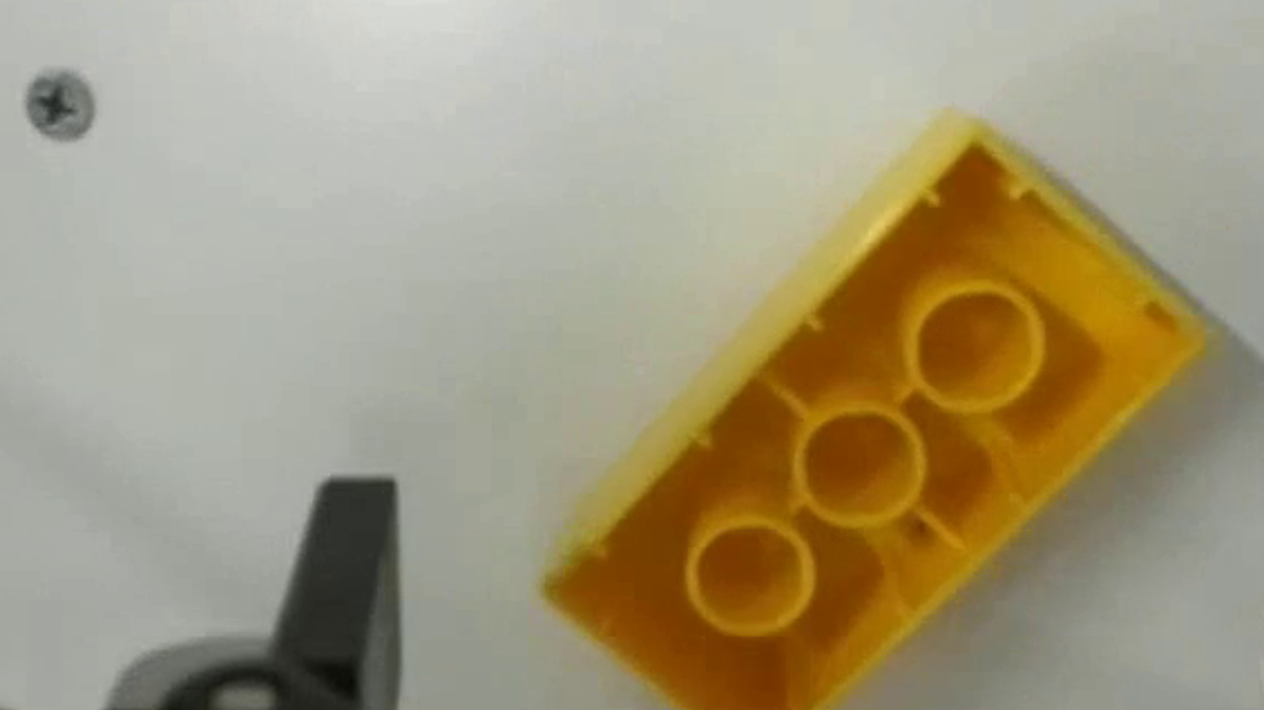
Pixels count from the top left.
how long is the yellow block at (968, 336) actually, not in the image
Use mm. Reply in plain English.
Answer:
The estimated length of the yellow block at (968, 336) is 66 millimeters.
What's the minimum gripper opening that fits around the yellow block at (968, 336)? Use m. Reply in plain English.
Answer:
The yellow block at (968, 336) is roughly 0.034 meters across.
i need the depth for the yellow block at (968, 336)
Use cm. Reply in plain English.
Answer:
Along the camera's viewing axis, the yellow block at (968, 336) is 16.1 centimeters out.
